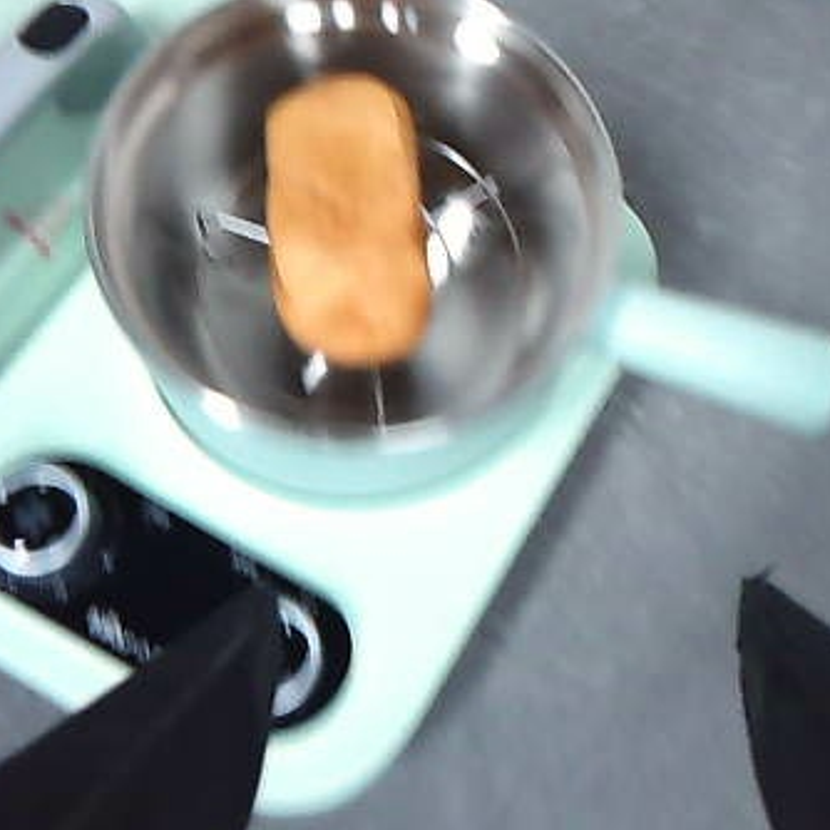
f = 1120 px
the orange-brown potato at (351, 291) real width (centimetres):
4
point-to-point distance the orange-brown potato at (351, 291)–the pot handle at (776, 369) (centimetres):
13
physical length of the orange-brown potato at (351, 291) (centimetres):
9
